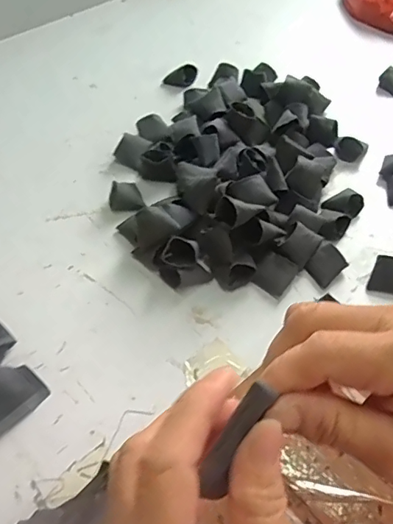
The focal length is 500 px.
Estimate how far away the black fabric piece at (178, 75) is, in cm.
70.6
